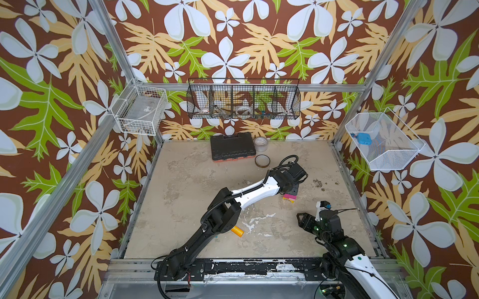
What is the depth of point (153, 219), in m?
0.895
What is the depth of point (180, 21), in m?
0.740
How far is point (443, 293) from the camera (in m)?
0.588
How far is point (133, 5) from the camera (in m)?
0.701
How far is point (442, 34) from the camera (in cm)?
61.0
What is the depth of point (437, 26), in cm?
62.1
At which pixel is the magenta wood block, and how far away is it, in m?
(293, 197), 0.914 m
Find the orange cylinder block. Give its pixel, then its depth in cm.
(239, 232), 84.6 cm
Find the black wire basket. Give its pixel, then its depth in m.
(241, 98), 0.987 m
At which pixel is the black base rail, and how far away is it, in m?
(275, 269), 0.764 m
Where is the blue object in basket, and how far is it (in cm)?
(364, 138), 87.3 cm
